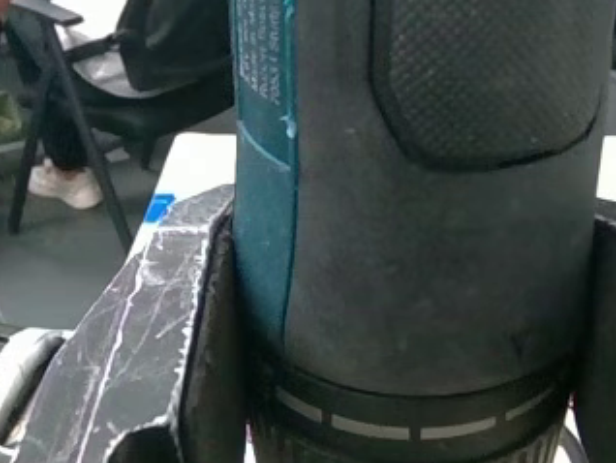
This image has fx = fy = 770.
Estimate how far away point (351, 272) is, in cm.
6.7
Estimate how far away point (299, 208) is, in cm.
6.7
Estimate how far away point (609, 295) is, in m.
0.076
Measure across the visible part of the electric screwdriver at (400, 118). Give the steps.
Physical span ≈ 3.3 cm
Edges: (239, 118), (601, 118)
Span in pixels = 601 - 239 = 362 px
